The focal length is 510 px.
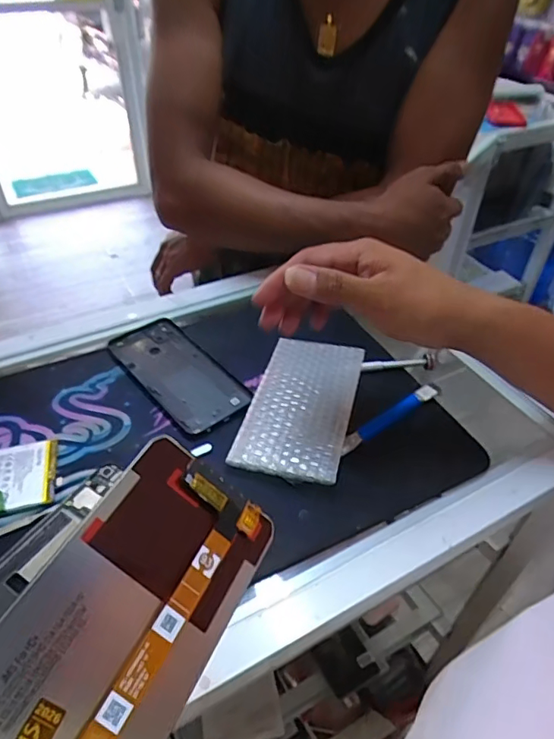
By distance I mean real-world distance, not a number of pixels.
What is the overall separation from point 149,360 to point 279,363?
13.1 centimetres

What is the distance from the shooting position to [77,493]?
15.30 inches

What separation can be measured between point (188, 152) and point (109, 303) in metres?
1.672

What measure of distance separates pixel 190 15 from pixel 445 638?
863 mm

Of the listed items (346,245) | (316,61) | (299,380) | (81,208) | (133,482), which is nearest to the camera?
(133,482)

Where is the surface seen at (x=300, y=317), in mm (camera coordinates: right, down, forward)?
(18, -40, 391)

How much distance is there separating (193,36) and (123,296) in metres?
1.737

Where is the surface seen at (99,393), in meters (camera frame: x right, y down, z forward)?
(-0.167, 0.022, 0.477)

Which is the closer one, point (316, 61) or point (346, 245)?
point (346, 245)

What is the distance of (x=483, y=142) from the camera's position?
1.031 metres

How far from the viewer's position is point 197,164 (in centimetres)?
57.0

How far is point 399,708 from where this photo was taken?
846 millimetres

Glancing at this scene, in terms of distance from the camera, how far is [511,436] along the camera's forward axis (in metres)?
0.582

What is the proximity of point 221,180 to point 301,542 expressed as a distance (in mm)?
386

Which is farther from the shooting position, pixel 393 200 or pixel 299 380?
pixel 393 200

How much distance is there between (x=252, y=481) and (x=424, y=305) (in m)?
0.190

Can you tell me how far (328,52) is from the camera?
518 mm

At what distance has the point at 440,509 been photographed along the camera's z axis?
399 mm

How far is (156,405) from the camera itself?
46.6 cm

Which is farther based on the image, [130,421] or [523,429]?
[523,429]

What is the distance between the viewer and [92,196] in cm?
251.6

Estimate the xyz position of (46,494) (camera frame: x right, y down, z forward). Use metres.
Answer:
(-0.177, 0.096, 0.391)

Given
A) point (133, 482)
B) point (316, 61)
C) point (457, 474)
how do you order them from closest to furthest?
point (133, 482) → point (457, 474) → point (316, 61)
